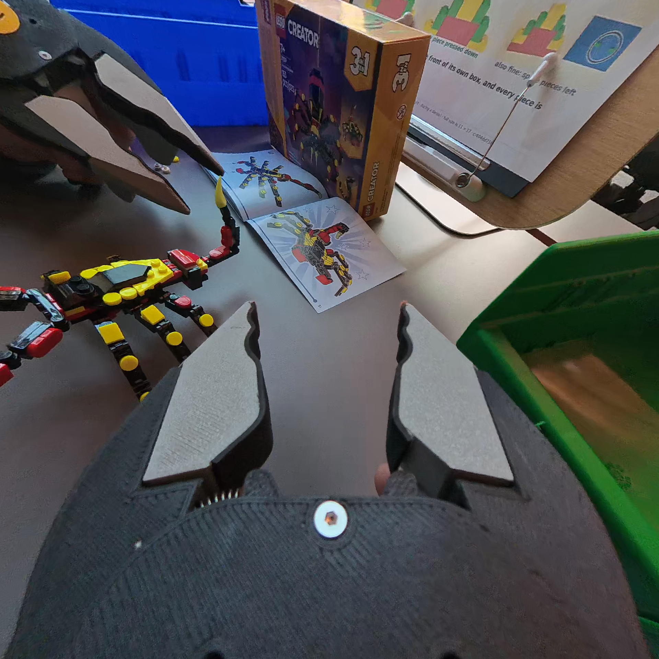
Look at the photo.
Query: The printed sheet located at (534, 100) from the blue bin located at (171, 60), distance (inches)?
Result: roughly 14.9 inches
Query: What distance separates the blue bin located at (171, 60) from the camera (inches)?
Result: roughly 12.5 inches
Query: If I'm looking through this camera, how far away is the spot at pixel (577, 362) (inches)?
Result: roughly 8.7 inches
Query: How far apart are the green bin located at (577, 374) and the spot at pixel (301, 277) in real space, point to point (inches)?
Result: roughly 9.2 inches
Query: Is the spot at pixel (565, 297) nearer the camera than the printed sheet located at (534, 100), or is it the reverse?
Result: the spot at pixel (565, 297)
Query: What depth does the camera see the green bin located at (577, 374) at (inches)?
Result: roughly 8.4 inches
Query: What depth does the camera see the spot at pixel (19, 70) at (inches)?
Result: roughly 6.7 inches
